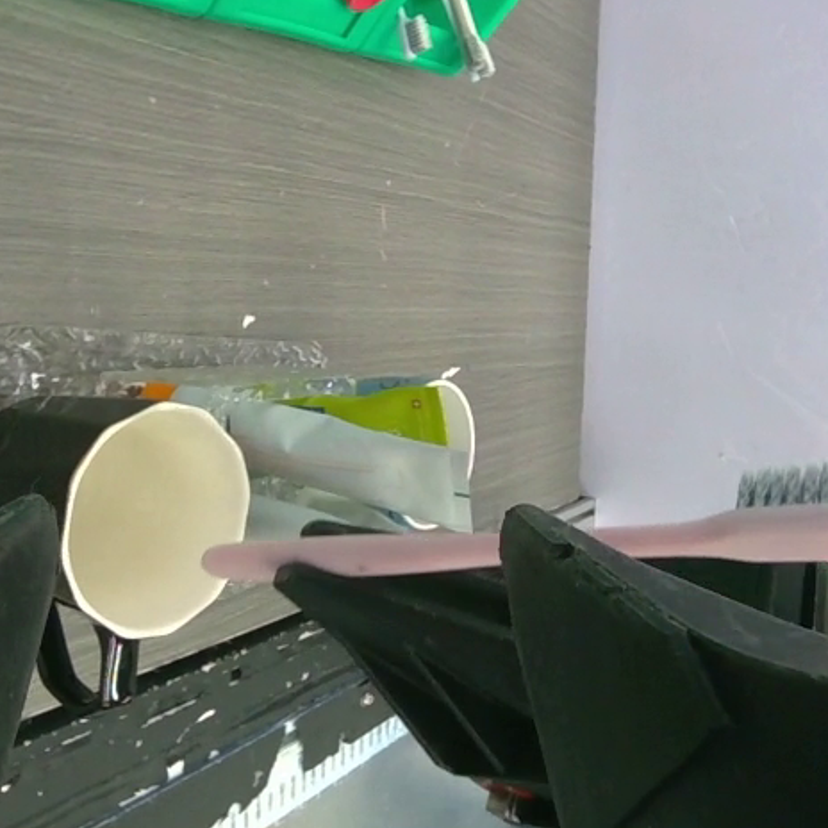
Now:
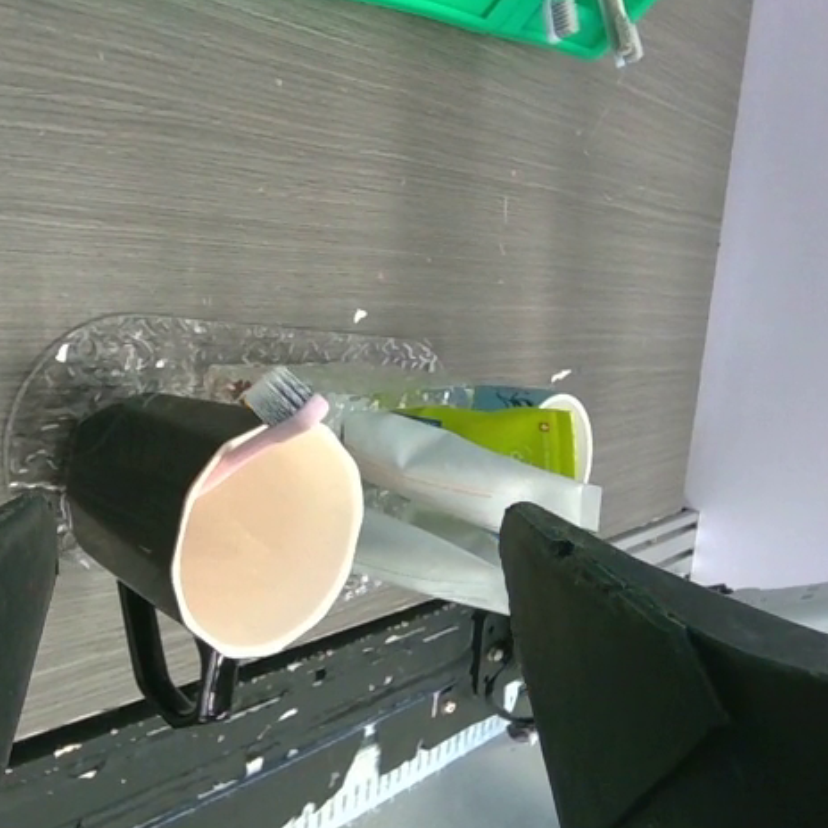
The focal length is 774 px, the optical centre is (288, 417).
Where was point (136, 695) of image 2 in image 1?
[48, 704]
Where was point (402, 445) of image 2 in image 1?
[287, 431]
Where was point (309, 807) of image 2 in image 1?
[235, 808]
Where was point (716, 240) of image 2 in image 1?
[587, 242]
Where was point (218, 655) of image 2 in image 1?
[117, 639]
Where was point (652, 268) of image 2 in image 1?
[528, 270]
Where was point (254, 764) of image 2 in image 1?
[175, 768]
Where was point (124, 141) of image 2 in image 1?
[0, 158]
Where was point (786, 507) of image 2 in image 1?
[670, 486]
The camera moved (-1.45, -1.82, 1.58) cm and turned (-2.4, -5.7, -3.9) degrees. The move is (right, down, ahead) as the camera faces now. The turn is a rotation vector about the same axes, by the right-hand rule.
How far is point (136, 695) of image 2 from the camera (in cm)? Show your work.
In image 1: (48, 704)
Lens distortion: small
Corrected for the turn = (48, 704) rotated by (2.4, 5.7, 3.9) degrees = (116, 647)
Shift in y = 647 - 695 = -48 px
Pixels from centre = 647 - 417 = 230 px
Depth = (focal length * move down - pixels from centre * move ahead) / shift = (774 * (-1.82) - 230 * 1.58) / (-48) = (-1408.68 - 363.4) / (-48) = -1772.08 / (-48) = 36.9 cm
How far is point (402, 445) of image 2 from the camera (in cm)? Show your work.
In image 1: (287, 431)
Lens distortion: small
Corrected for the turn = (287, 431) rotated by (2.4, 5.7, 3.9) degrees = (364, 401)
Shift in y = 401 - 445 = -44 px
Pixels from centre = 401 - 417 = -16 px
Depth = (focal length * move down - pixels from centre * move ahead) / shift = (774 * (-1.82) - (-16) * 1.58) / (-44) = (-1408.68 - (-25.28)) / (-44) = -1383.4 / (-44) = 31.4 cm
